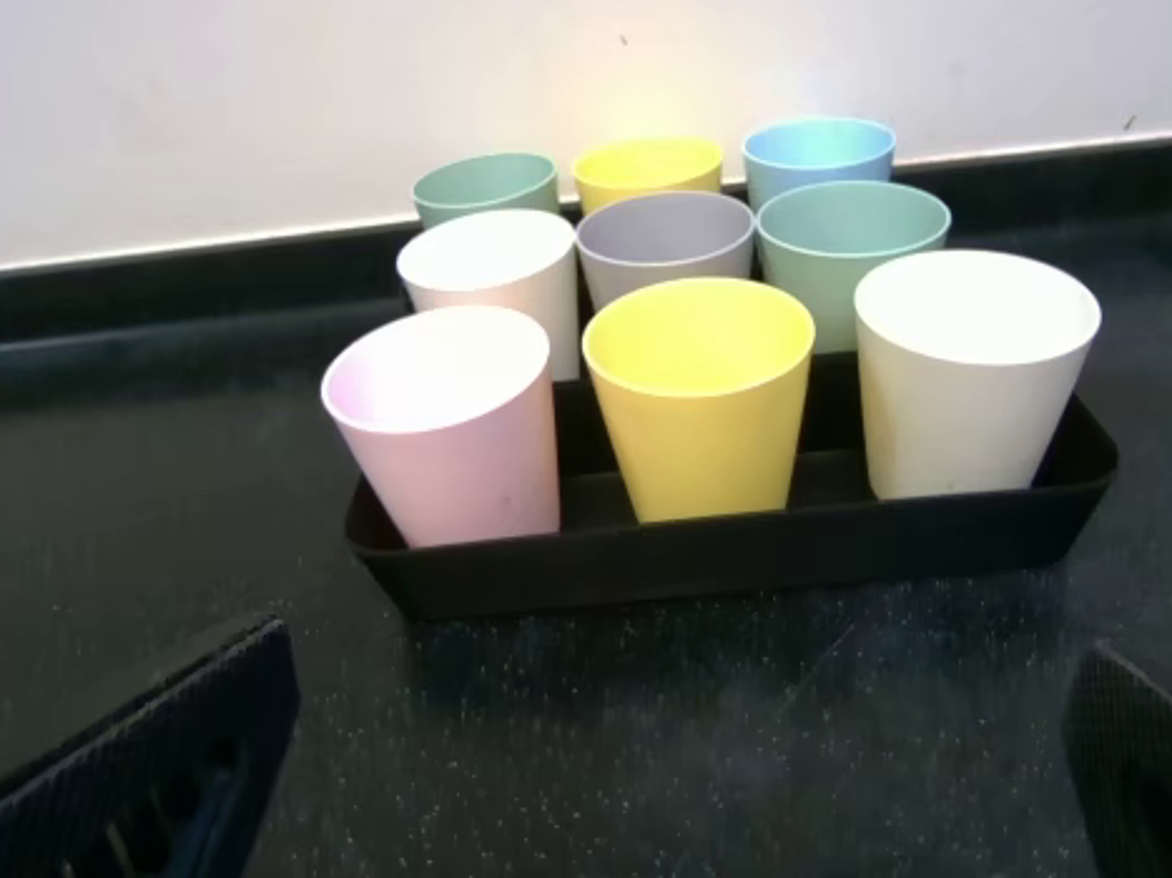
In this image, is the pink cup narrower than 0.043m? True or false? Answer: false
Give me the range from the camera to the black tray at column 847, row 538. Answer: about 0.269m
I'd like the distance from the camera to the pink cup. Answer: about 0.289m
